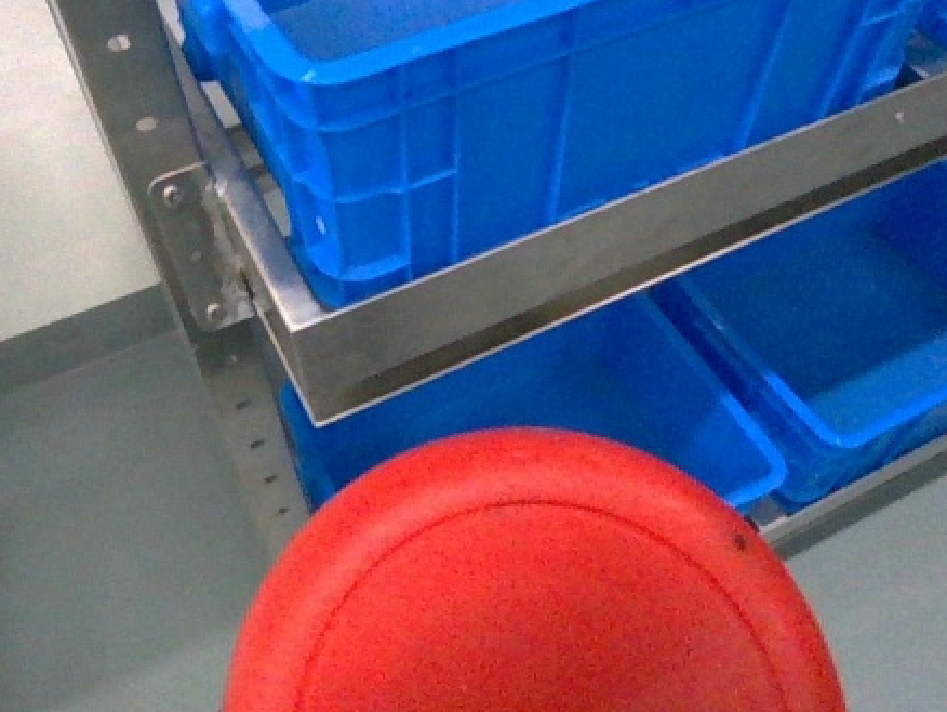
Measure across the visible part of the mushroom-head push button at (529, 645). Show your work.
Actual span ~ 5.3 cm
Endpoints: (236, 645), (827, 645)
Span in pixels = 827 - 236 = 591 px
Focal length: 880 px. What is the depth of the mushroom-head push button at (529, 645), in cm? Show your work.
Distance from the camera = focal length * actual span / span in pixels = 880 * 5.3 / 591 = 7.9 cm
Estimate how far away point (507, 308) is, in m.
0.543
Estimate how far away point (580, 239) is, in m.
0.524
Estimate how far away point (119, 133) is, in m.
0.494
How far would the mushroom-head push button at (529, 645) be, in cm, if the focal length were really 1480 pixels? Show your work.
Distance from the camera = focal length * actual span / span in pixels = 1480 * 5.3 / 591 = 13.3 cm
